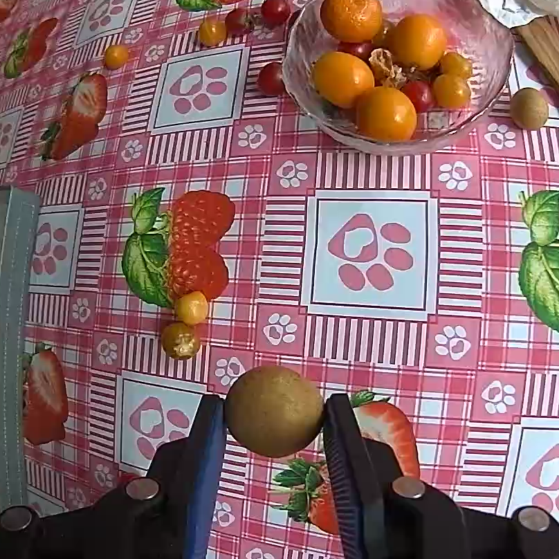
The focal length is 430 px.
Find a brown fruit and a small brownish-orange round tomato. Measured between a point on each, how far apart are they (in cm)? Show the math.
Brown fruit: at (273, 408), depth: about 10.9 cm
Small brownish-orange round tomato: at (212, 30), depth: about 26.7 cm
Gap in the image plane: about 23.2 cm
Depth gap = 26.7 - 10.9 = 15.8 cm
Total distance = sqrt(gap in the image plane^2 + depth gap^2) = sqrt(23.2^2 + 15.8^2) = 28.1 cm
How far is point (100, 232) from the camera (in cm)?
29.9
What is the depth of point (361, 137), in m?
0.190
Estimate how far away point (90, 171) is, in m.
0.309
